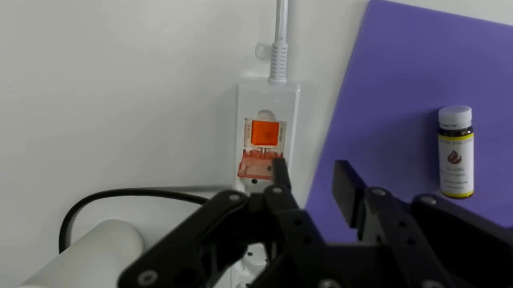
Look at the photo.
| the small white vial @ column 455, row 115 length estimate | 8 centimeters |
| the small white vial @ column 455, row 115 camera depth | 23 centimeters |
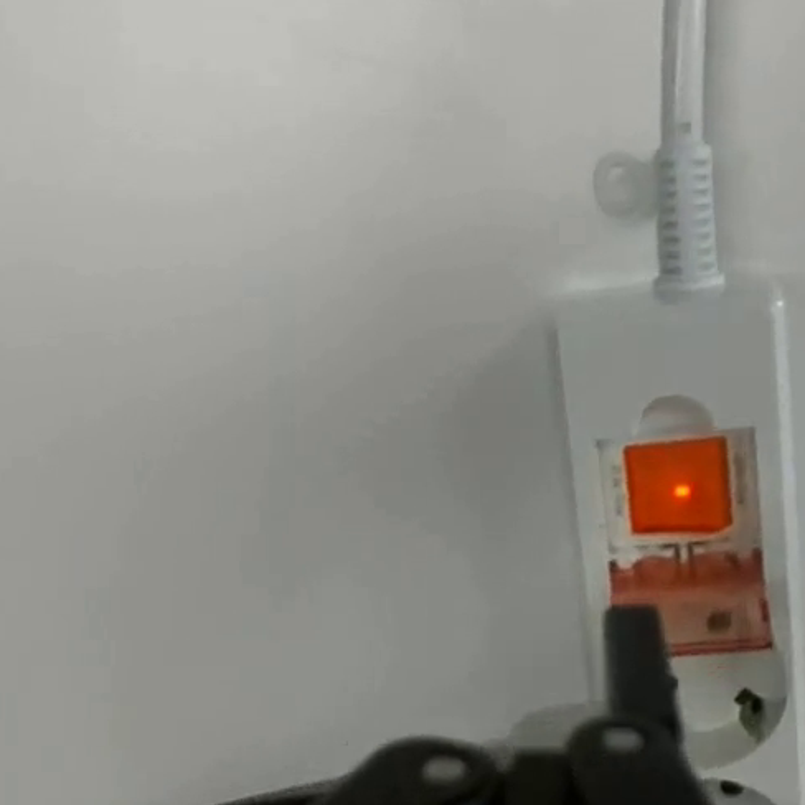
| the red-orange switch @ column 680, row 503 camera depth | 26 centimeters |
